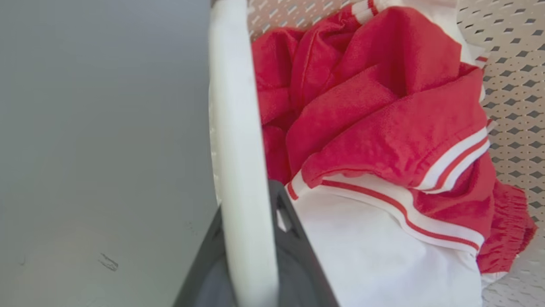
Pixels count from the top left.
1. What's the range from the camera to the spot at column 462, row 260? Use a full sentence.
From where the picture was taken, the spot at column 462, row 260 is about 7.1 in away.
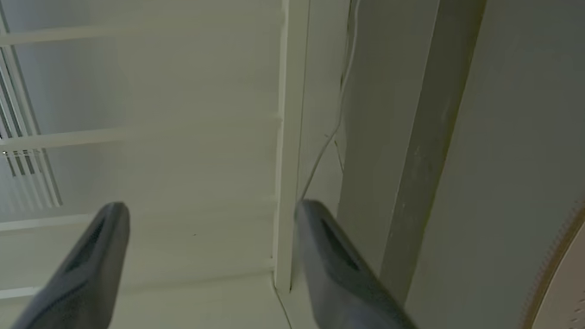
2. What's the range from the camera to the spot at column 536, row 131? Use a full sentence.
From where the picture was taken, the spot at column 536, row 131 is about 23.9 in away.
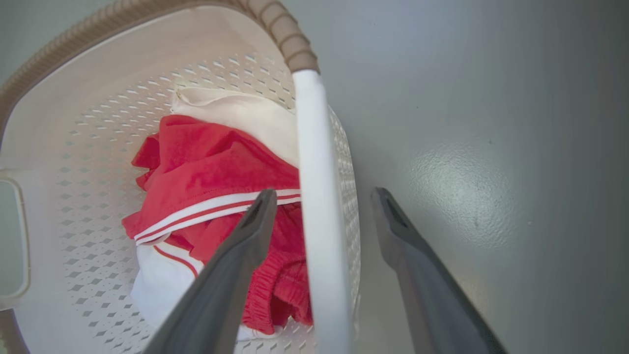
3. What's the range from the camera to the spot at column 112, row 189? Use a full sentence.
From where the picture was taken, the spot at column 112, row 189 is about 9.6 in away.
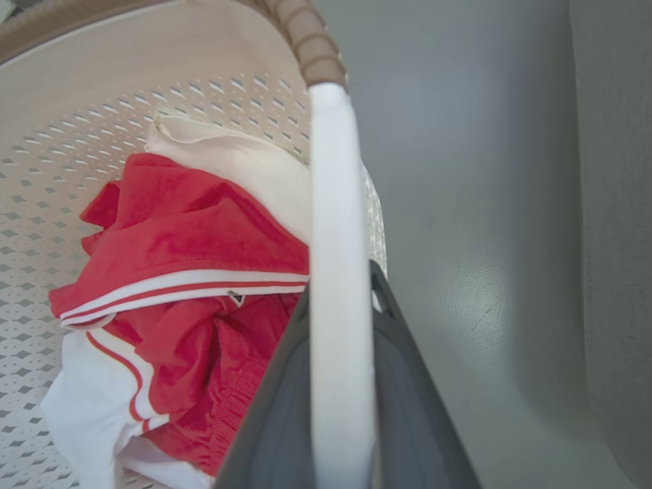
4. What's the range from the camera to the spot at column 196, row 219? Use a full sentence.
From where the picture was taken, the spot at column 196, row 219 is about 6.4 in away.
